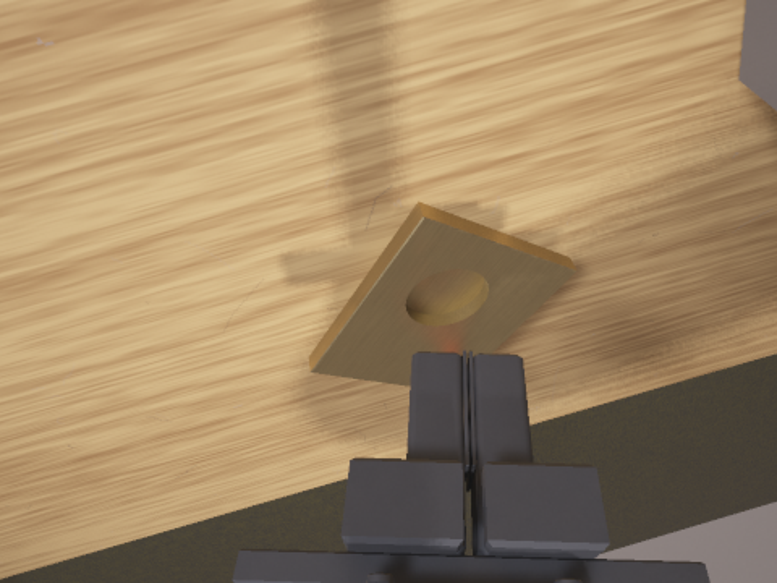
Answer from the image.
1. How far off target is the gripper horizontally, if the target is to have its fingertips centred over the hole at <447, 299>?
5.7 centimeters
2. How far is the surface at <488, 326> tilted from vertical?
90 degrees
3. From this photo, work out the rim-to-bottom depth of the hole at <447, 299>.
0.6 centimeters
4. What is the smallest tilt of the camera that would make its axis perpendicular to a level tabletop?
49 degrees
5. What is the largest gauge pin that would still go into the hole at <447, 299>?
3.6 centimeters
